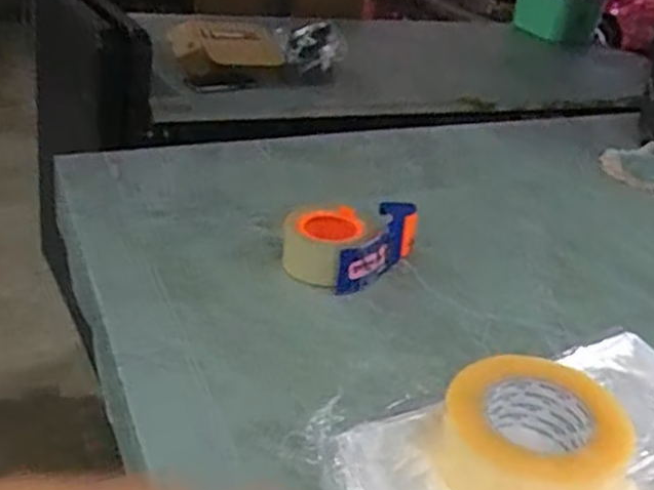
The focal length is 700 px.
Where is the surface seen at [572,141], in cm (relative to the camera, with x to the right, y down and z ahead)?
(46.4, -19.5, 129.9)

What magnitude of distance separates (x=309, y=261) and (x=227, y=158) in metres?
0.440

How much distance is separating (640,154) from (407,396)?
0.868 metres

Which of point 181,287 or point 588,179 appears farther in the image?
point 588,179

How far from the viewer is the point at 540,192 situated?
1.018 metres

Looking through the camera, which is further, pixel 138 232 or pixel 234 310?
pixel 138 232

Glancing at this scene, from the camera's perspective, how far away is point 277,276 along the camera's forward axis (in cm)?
78.0

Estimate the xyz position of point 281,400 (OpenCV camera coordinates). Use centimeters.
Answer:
(-4.0, 13.8, 62.0)

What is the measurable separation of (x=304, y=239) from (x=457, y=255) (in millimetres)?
189

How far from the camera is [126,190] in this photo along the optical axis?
3.338 feet

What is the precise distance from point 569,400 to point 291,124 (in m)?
1.347

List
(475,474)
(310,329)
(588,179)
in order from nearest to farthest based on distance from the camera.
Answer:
1. (475,474)
2. (310,329)
3. (588,179)

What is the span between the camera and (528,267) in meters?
0.835

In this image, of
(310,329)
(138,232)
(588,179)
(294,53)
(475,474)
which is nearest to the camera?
(475,474)

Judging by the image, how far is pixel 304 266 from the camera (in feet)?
2.542

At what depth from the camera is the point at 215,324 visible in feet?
2.392

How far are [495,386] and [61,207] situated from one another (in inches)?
27.61

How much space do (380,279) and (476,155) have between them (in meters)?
0.365

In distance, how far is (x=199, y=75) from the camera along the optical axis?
2056mm

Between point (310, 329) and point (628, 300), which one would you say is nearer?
point (310, 329)

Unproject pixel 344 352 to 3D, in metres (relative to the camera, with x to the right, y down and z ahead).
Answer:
(0.017, 0.102, 0.662)

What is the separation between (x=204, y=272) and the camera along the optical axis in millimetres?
798

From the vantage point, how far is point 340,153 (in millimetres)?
1169
